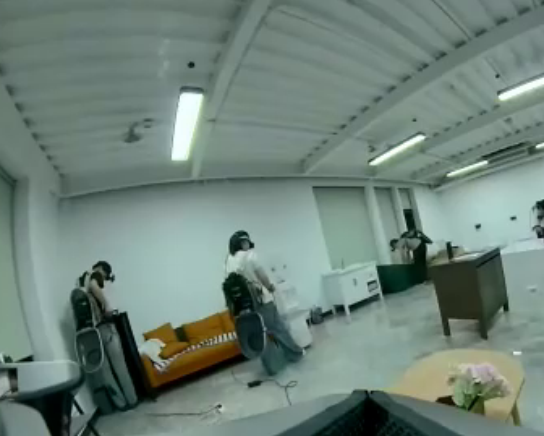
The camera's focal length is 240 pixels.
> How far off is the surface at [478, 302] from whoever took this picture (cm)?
146.0 centimetres.
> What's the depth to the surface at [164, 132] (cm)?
319.1 centimetres.
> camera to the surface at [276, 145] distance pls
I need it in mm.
4011 millimetres.
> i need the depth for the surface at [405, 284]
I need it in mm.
4519 millimetres.
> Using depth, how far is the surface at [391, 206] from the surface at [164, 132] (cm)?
491.2 centimetres.
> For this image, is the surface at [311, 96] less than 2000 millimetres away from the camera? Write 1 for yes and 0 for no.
0
